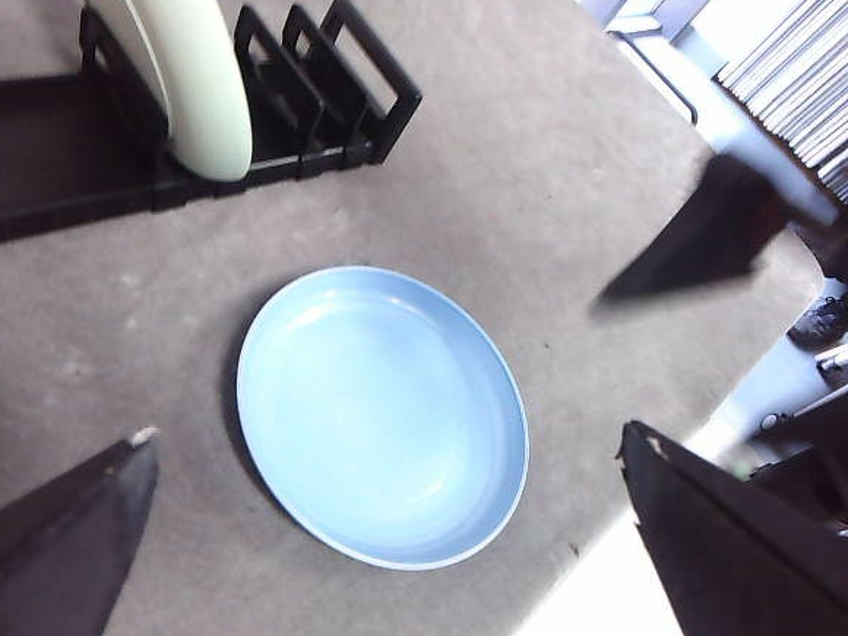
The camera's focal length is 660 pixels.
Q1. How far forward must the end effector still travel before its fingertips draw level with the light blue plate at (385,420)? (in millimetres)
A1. About 267 millimetres.

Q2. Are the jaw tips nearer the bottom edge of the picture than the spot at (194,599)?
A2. No.

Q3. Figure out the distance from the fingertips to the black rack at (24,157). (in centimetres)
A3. Around 39.0 centimetres to the black rack at (24,157).

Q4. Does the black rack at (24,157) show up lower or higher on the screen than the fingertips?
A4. In the image, the black rack at (24,157) appears higher than the fingertips.

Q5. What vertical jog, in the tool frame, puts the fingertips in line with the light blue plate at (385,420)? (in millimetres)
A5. It's 161 millimetres down.

